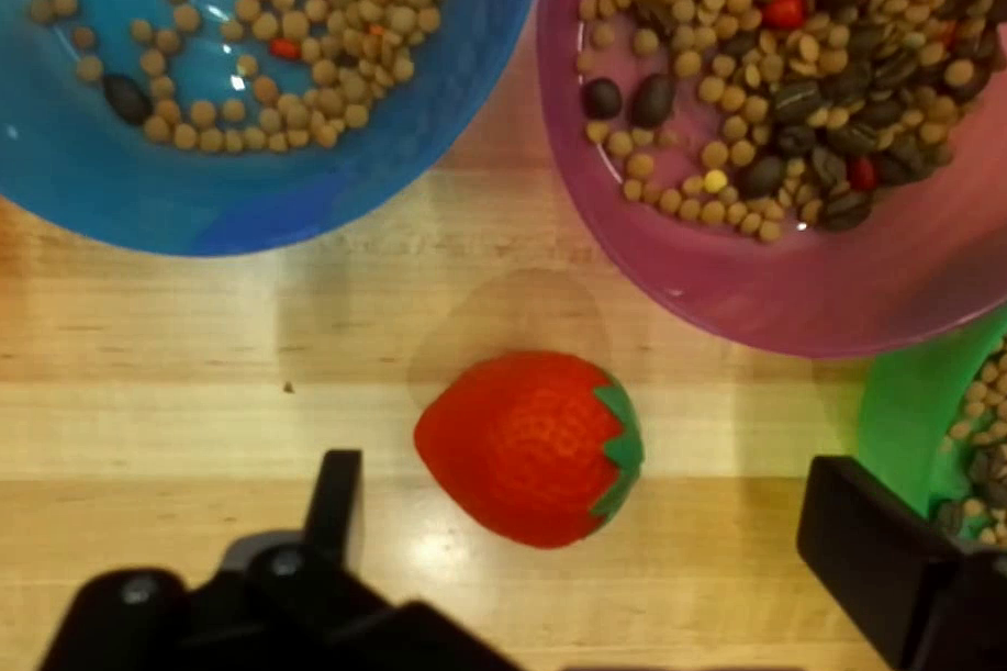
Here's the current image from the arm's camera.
Is the strawberry at pixel 527,440 narrow enough for a parallel gripper with a 3 centimetres stroke?
Answer: No.
With the pink bowl at pixel 829,294 as the goal, is the required motion of the strawberry at pixel 527,440 to the left or to the right in the image?
Answer: Right.
Across the image, toward the green bowl at pixel 917,380, which way does the strawberry at pixel 527,440 need to go? Left or right?
Answer: Right.
